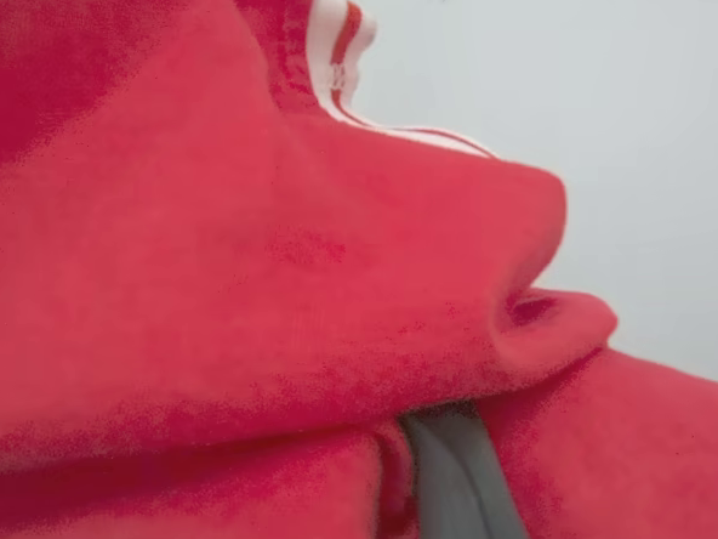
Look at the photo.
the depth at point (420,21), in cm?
Around 50.6 centimeters.

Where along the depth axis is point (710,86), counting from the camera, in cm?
Around 41.6 centimeters.

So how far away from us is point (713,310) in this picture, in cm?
Around 48.1 centimeters.

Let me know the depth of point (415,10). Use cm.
Around 50.5 centimeters.

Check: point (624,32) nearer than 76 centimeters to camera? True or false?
True.

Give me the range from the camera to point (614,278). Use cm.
Around 51.3 centimeters.

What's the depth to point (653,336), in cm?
Around 51.8 centimeters.

